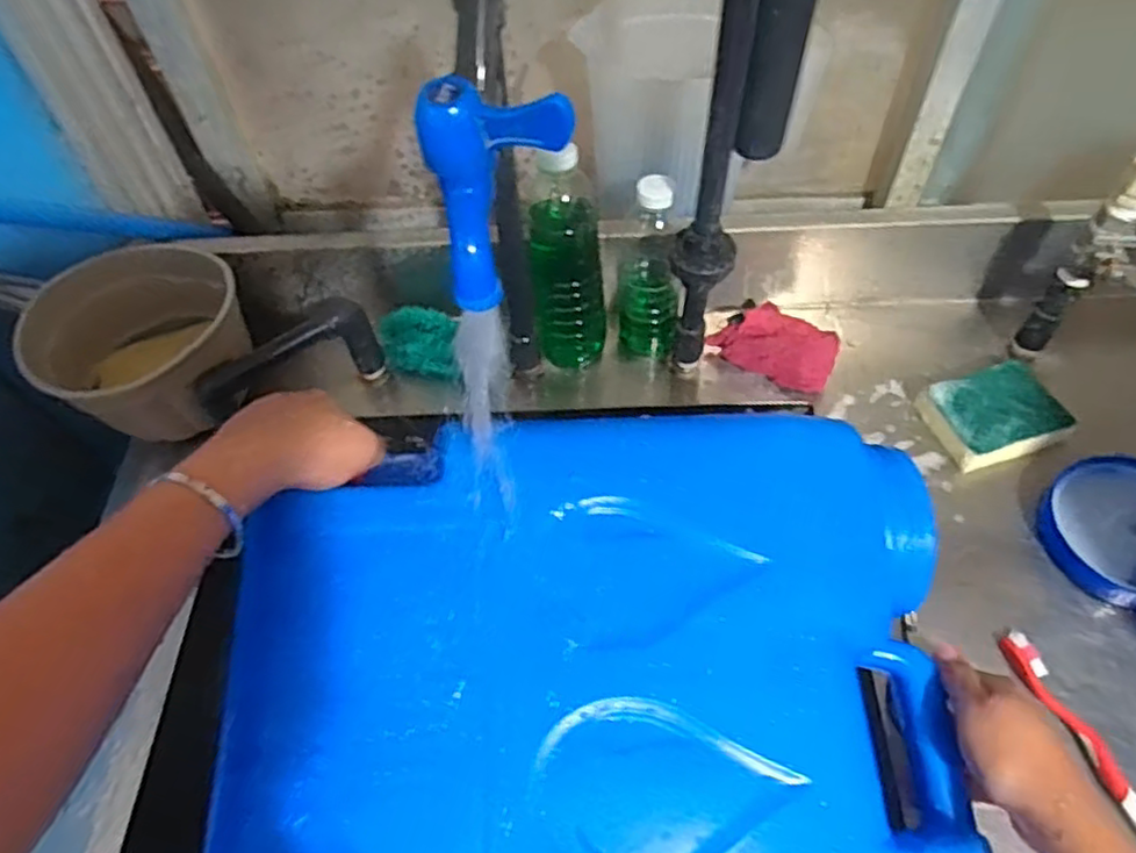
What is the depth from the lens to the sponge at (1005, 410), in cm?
65.0
